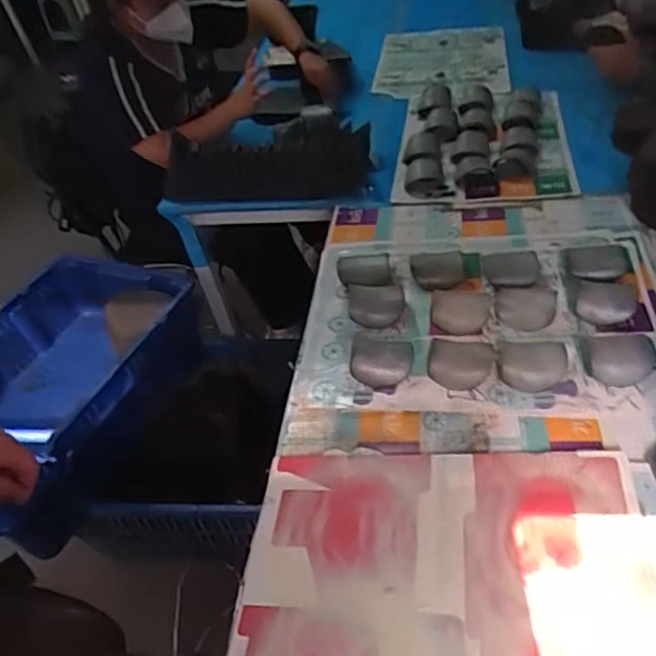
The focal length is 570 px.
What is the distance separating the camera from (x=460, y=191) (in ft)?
4.11

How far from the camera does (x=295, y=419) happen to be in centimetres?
84.5

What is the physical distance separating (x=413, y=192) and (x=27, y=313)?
3.447ft

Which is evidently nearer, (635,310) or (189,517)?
(635,310)

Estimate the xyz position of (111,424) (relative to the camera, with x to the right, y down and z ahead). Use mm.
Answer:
(-613, 277, 1686)

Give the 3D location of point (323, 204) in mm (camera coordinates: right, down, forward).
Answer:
(-8, -277, 1317)

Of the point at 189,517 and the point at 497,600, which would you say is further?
the point at 189,517

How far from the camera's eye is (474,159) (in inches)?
50.89

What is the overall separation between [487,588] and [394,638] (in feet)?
0.38

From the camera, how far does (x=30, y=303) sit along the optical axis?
5.140ft

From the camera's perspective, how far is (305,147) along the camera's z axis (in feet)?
4.50

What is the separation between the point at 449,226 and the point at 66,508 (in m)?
1.05

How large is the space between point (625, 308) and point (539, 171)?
1.639ft

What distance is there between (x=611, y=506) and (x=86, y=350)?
4.469 feet

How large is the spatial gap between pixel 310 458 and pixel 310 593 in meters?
0.19

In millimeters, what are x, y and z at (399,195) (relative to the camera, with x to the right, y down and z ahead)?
(158, -287, 1261)

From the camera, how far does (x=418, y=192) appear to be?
1266mm

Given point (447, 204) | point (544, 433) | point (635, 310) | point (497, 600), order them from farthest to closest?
point (447, 204)
point (635, 310)
point (544, 433)
point (497, 600)

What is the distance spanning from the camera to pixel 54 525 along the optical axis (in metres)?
1.41

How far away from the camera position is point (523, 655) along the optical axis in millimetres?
556

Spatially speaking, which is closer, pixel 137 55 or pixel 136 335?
pixel 136 335

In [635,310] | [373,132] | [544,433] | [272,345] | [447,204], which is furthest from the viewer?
[272,345]

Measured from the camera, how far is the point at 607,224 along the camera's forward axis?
108.8 centimetres
